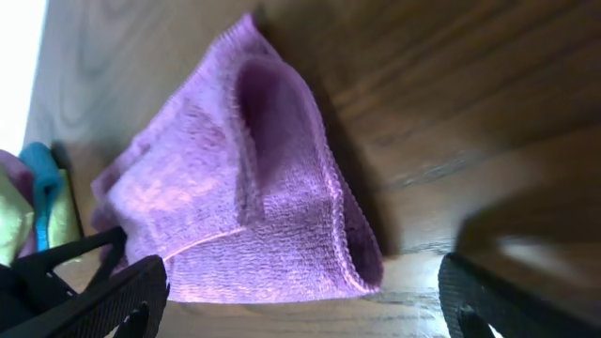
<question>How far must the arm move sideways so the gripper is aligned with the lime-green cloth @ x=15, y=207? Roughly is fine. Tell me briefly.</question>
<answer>Close to 325 millimetres left.</answer>
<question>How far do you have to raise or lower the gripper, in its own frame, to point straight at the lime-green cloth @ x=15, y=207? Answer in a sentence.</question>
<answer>Go 114 millimetres down.</answer>
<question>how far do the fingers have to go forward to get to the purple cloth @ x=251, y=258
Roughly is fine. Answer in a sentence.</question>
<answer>It's 42 millimetres.</answer>
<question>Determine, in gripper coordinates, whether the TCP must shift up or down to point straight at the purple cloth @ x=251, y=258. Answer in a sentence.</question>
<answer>Go down.</answer>
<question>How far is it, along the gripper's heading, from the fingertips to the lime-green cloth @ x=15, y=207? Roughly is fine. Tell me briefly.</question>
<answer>About 221 millimetres along the axis.</answer>
